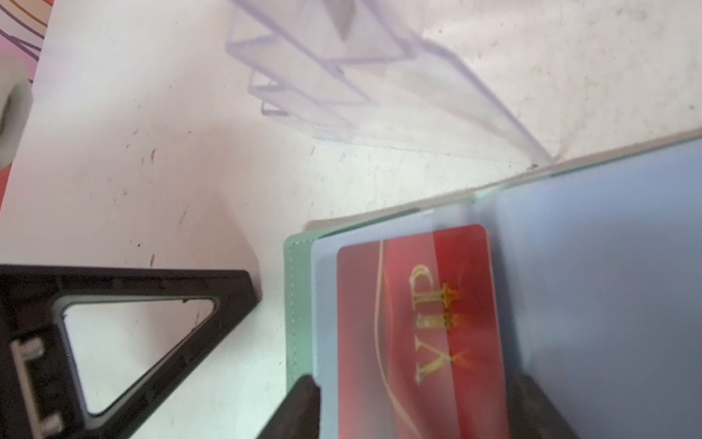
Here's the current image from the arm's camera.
distance camera the spot at pixel (215,419)
Tell me briefly.

Roughly 18.8 centimetres from the viewpoint.

Depth check: is the spot at pixel (295,196) in front of the spot at pixel (159,23) from the camera's point of view? Reply YES or NO.

YES

Is it the spot at pixel (16,386) or the spot at pixel (213,213) that's farther from the camera? Tell me briefly.

It's the spot at pixel (213,213).

Distance of the spot at pixel (494,242) from the lens? Tell me briefly.

Close to 11.4 centimetres.

